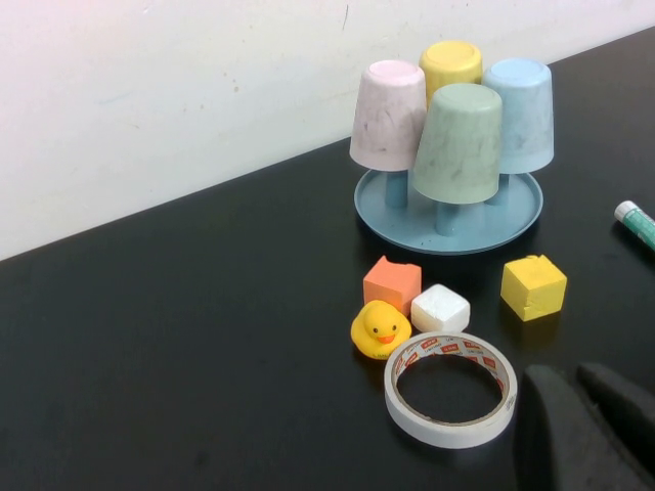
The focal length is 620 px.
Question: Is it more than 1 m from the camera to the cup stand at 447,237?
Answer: No.

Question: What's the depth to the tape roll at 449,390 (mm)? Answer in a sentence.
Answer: The estimated depth of the tape roll at 449,390 from the camera is 459 mm.

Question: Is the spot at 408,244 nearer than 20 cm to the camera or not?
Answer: No.

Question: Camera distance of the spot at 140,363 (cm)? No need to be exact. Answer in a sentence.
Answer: The camera sees the spot at 140,363 at a depth of 50 cm.

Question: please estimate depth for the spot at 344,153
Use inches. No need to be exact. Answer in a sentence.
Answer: The z-distance from the camera to the spot at 344,153 is 30 in.

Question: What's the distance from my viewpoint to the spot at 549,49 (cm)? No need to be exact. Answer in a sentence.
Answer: The range from the camera to the spot at 549,49 is 99 cm.

